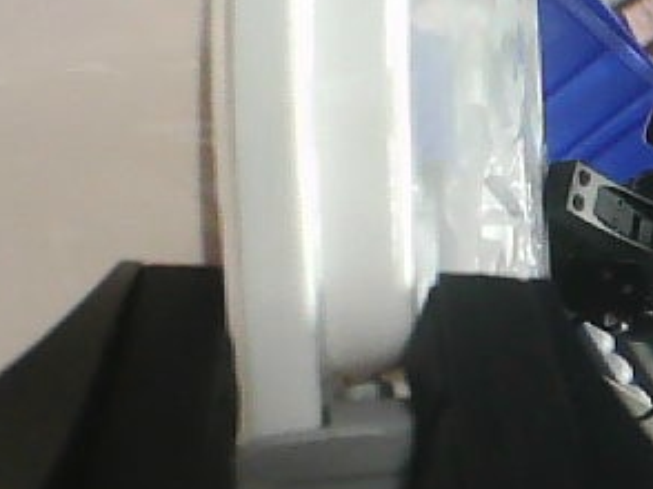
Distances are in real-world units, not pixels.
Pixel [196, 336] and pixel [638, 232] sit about 35.1 cm from each other.
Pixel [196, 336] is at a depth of 10.2 cm.
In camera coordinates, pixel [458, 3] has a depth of 15.2 cm.
